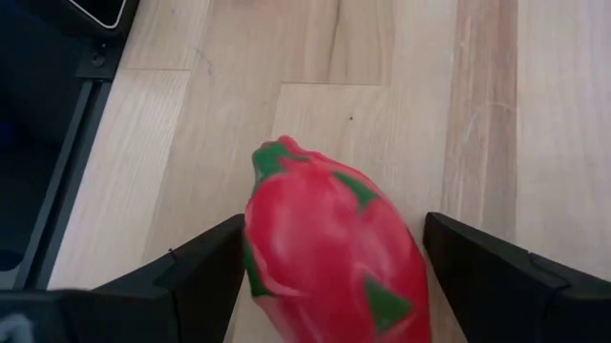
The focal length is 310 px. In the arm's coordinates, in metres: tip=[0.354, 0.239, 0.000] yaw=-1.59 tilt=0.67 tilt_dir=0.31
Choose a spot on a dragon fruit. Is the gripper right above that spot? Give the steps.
Dragon fruit: at (328, 257)
Going straight down, the gripper lands at: (336, 225)
Error right in the image ≈ 0.003 m
Error up in the image ≈ -0.011 m
Image right, in the arm's axes = (cos(yaw), sin(yaw)) = (cos(-1.59), sin(-1.59)) = (-0.019, -1.000)
Image up, in the arm's axes = (-sin(yaw), cos(yaw)) = (1.000, -0.019)
Move = error right × image right + error up × image up = 0.003 × (-0.019, -1.000) + (-0.011) × (1.000, -0.019) = (-0.011, -0.003) m
Goal = tip + move = (0.354, 0.239) + (-0.011, -0.003) = (0.343, 0.236) m
Distance to move = √((-0.011)² + (-0.003)²) = 0.011 m
Lined up (within 0.02 m)? 0.011 < 0.02, so yes
